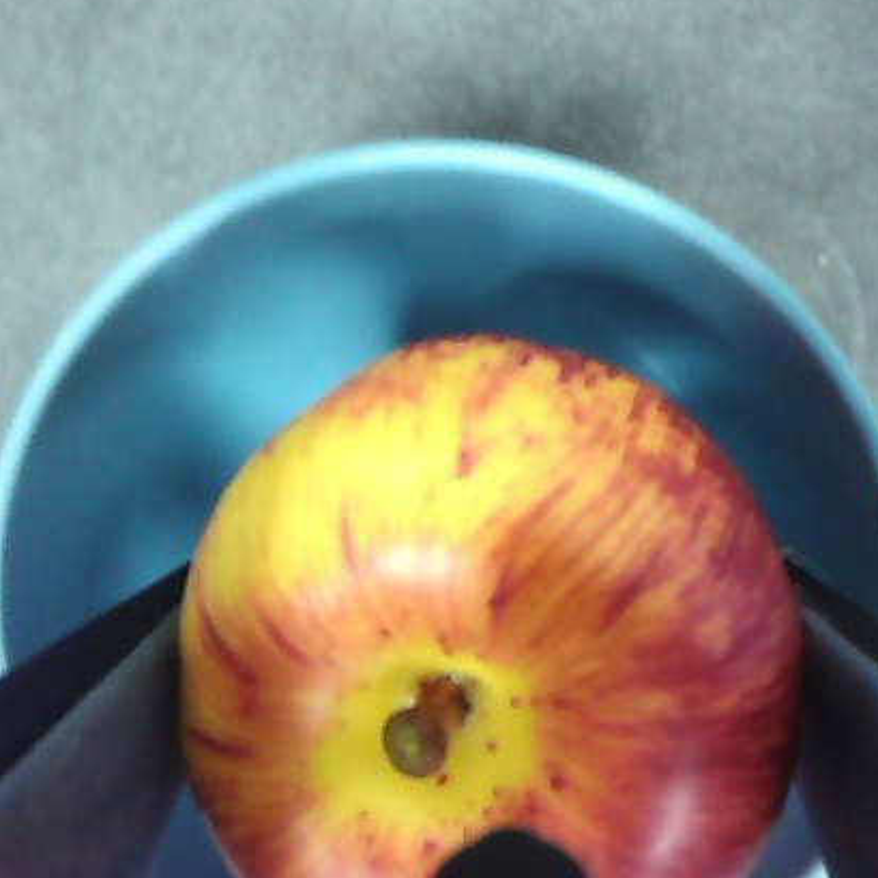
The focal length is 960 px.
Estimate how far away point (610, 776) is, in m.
0.089
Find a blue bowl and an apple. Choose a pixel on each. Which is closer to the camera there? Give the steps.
Blue bowl: pixel (342, 256), depth ≈ 14.4 cm
Apple: pixel (490, 602), depth ≈ 8.8 cm
Compare the depths: 8.8 < 14.4
Closer: apple
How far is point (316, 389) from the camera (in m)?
0.169
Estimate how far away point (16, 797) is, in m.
0.081
